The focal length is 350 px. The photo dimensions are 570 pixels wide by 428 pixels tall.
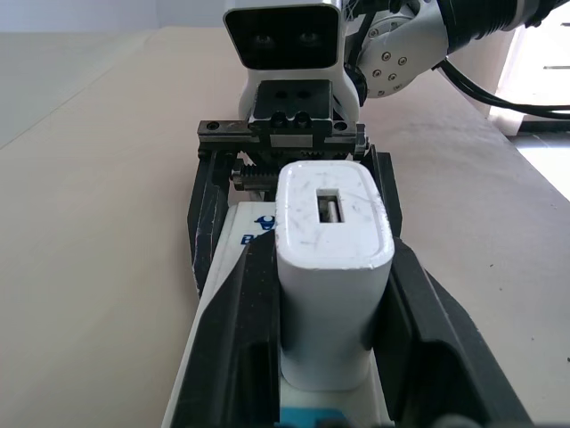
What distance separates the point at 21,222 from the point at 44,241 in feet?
0.09

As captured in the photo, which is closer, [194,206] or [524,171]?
[194,206]

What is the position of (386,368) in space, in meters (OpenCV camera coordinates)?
(0.020, 0.030, 0.069)

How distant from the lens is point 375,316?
7.2 centimetres

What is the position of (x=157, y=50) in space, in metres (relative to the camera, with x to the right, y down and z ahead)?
(-0.175, -0.227, 0.480)

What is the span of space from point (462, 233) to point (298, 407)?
15.3 cm

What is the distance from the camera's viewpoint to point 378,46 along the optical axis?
221mm

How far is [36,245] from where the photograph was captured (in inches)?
7.67

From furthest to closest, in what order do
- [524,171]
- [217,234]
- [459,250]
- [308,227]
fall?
[524,171], [459,250], [217,234], [308,227]

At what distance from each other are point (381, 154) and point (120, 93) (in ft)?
1.04

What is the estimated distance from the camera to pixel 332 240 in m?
0.07

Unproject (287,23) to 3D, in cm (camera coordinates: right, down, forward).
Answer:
(0.1, -7.4, 13.4)

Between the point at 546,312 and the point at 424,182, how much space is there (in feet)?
0.35

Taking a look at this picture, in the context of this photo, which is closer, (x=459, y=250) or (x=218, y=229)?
(x=218, y=229)

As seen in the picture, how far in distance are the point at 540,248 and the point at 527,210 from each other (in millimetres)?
32

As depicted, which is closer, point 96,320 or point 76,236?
point 96,320

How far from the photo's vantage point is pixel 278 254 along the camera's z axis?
67mm

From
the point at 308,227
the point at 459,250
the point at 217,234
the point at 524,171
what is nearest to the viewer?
the point at 308,227

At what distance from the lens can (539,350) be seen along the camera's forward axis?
0.469 ft

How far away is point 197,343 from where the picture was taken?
0.06 metres

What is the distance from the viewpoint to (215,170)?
0.16m

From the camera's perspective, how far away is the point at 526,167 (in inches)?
9.60

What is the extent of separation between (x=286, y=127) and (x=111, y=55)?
42.3 cm
